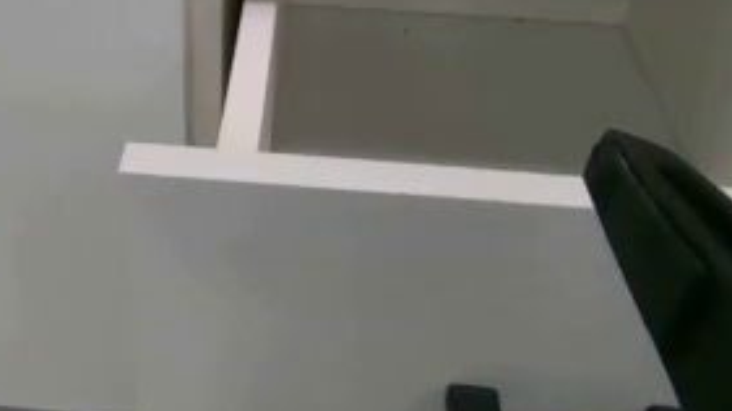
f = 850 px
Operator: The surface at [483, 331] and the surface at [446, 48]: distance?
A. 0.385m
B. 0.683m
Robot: A
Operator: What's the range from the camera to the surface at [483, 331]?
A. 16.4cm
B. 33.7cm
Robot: B
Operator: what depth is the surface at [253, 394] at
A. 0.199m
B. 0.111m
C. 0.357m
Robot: C
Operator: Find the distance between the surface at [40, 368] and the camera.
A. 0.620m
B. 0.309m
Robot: A
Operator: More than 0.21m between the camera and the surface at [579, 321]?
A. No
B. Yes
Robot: B
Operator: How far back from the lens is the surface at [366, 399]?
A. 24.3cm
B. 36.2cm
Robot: B
